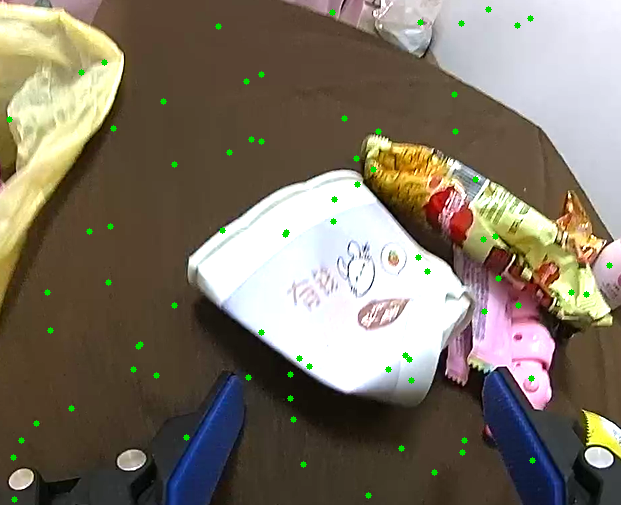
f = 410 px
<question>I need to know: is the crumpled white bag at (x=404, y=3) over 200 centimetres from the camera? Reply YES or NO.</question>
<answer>NO</answer>
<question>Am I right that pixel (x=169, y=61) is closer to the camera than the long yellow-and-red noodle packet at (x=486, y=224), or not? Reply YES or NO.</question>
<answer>NO</answer>
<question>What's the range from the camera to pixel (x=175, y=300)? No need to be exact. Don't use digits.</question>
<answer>thirteen centimetres</answer>
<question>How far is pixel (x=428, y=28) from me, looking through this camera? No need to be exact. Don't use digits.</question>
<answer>one hundred sixty-three centimetres</answer>
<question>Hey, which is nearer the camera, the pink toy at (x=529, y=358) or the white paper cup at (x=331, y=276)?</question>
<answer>the white paper cup</answer>
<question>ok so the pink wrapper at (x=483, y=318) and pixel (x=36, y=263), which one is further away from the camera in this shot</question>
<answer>the pink wrapper at (x=483, y=318)</answer>
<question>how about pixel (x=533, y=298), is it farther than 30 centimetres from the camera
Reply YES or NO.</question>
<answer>NO</answer>
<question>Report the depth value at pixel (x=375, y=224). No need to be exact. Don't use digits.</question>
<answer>sixteen centimetres</answer>
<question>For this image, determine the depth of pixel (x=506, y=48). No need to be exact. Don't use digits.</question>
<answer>one hundred twenty-two centimetres</answer>
